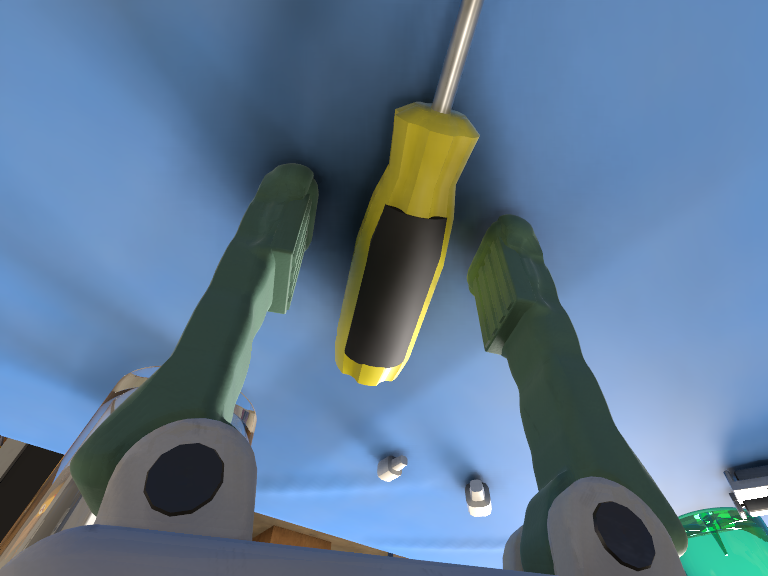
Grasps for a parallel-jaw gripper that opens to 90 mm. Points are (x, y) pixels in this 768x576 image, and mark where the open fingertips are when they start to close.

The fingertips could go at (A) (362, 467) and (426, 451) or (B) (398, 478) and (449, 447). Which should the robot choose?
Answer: A

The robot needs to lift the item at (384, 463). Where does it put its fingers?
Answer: [[376, 448], [409, 470]]

